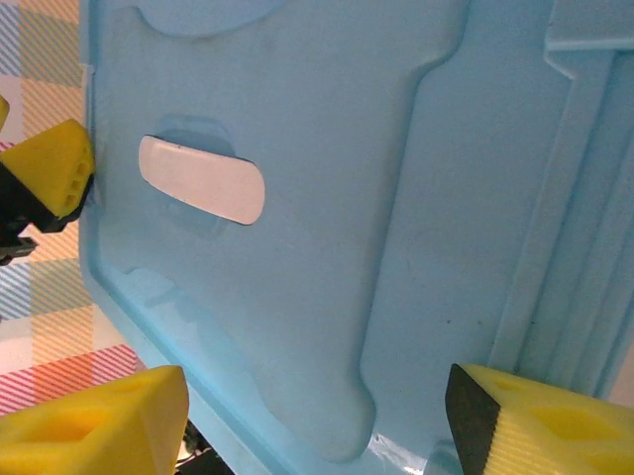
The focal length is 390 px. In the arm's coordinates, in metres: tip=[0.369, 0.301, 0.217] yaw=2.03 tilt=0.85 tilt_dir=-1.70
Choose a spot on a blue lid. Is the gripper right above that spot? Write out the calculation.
Blue lid: at (441, 152)
Spot straight below the gripper: (387, 354)
Gap right in the picture ≈ 0.020 m
Gap up in the picture ≈ 0.056 m
Picture right, in the arm's axes = (cos(yaw), sin(yaw)) = (cos(2.03), sin(2.03)) = (-0.443, 0.896)
Picture up, in the arm's axes = (-sin(yaw), cos(yaw)) = (-0.896, -0.443)
Move = gap right × picture right + gap up × picture up = 0.020 × (-0.443, 0.896) + 0.056 × (-0.896, -0.443) = (-0.059, -0.007) m
Target = tip + move = (0.369, 0.301) + (-0.059, -0.007) = (0.310, 0.294) m
Distance to move = √((-0.059)² + (-0.007)²) = 0.059 m
Lined up (within 0.02 m)? 0.059 ≥ 0.02, so no
